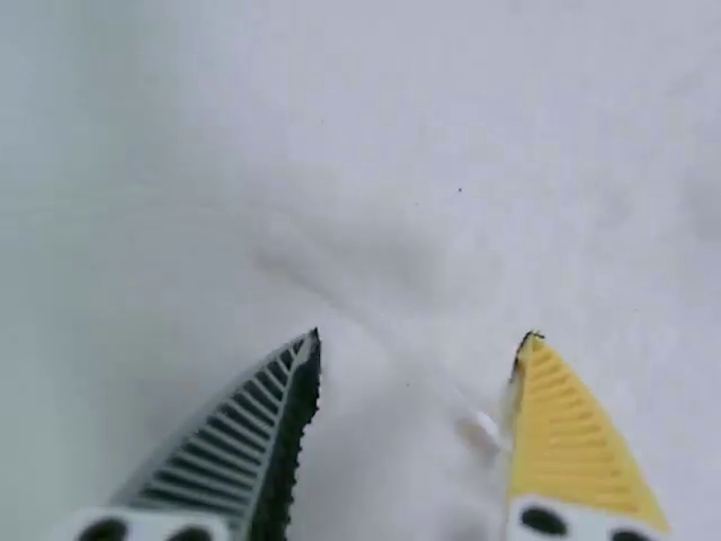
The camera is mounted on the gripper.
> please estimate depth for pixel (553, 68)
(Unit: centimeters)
13.7 cm
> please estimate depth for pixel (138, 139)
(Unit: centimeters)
15.9 cm
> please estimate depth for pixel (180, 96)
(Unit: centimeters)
15.3 cm
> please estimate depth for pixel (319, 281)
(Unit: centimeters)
16.3 cm
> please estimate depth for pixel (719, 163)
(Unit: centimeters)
13.4 cm
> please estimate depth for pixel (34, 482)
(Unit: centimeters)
20.0 cm
